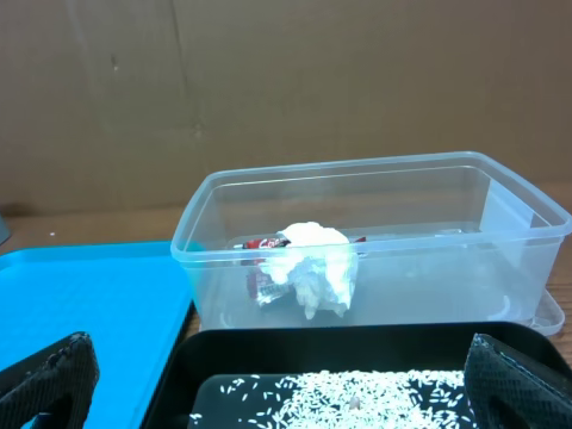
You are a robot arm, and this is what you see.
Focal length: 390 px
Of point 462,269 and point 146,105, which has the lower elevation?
Point 462,269 is lower.

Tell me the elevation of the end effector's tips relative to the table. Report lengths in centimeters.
The tips are 18.0 centimeters up.

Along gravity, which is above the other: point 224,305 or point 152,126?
It's point 152,126.

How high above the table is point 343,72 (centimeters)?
Its height is 18.6 centimeters.

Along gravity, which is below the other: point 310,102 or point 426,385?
It's point 426,385.

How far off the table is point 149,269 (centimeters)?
Its height is 0.0 centimeters.

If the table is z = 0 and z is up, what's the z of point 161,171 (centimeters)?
Its height is 6.2 centimeters.

